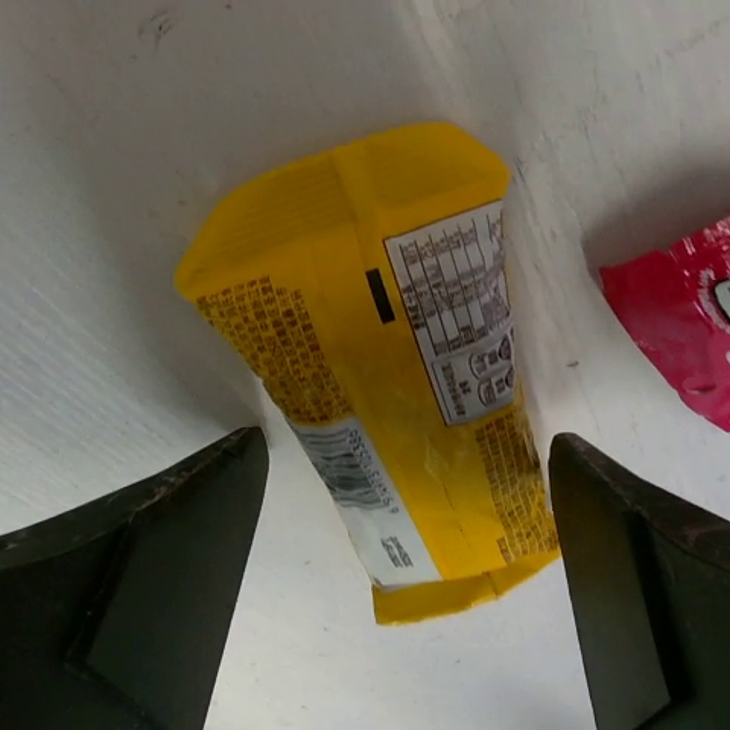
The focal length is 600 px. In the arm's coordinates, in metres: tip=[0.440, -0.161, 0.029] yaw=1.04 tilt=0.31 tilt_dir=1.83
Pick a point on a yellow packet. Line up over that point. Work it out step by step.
Yellow packet: at (350, 269)
Going straight down, the gripper lands at: (403, 437)
Gap right in the image ≈ -0.010 m
Gap up in the image ≈ 0.055 m
Image right, in the arm's axes = (cos(yaw), sin(yaw)) = (cos(1.04), sin(1.04)) = (0.506, 0.862)
Image up, in the arm's axes = (-sin(yaw), cos(yaw)) = (-0.862, 0.506)
Move = gap right × image right + gap up × image up = -0.010 × (0.506, 0.862) + 0.055 × (-0.862, 0.506) = (-0.052, 0.019) m
New position = tip + move = (0.440, -0.161) + (-0.052, 0.019) = (0.388, -0.142) m
Length of the move = √((-0.052)² + 0.019²) = 0.055 m
Lined up to begin with (within 0.02 m)? 0.055 ≥ 0.02, so no
